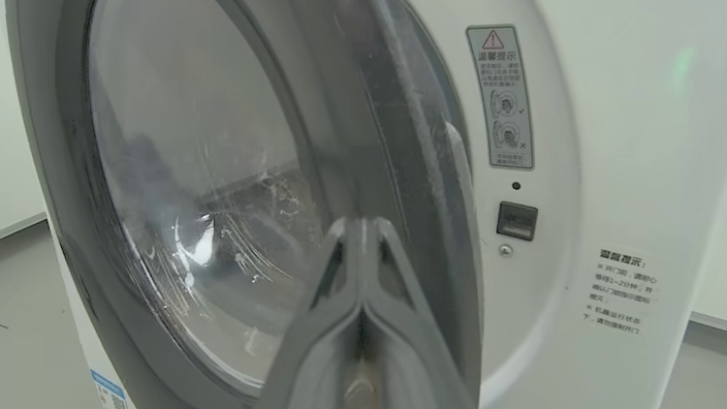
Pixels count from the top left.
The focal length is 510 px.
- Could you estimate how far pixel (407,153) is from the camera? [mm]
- 136 mm.
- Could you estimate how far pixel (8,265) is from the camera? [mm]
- 1023 mm.
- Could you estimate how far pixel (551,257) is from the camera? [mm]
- 278 mm.
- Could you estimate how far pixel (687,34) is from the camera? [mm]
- 200 mm.
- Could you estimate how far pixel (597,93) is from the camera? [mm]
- 224 mm.
